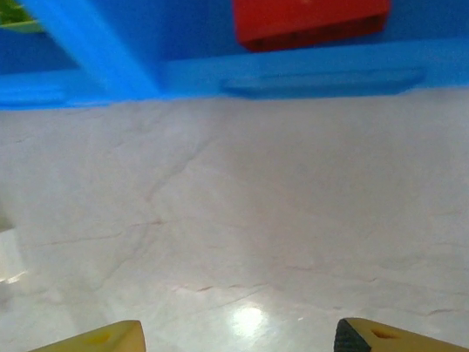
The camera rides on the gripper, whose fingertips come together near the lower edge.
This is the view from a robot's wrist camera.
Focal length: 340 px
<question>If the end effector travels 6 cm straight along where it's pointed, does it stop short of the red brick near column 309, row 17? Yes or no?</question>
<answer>Yes.</answer>
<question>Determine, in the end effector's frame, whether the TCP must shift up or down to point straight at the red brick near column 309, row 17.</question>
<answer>Up.</answer>
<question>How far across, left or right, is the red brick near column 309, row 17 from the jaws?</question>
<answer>2.9 cm to the right.</answer>
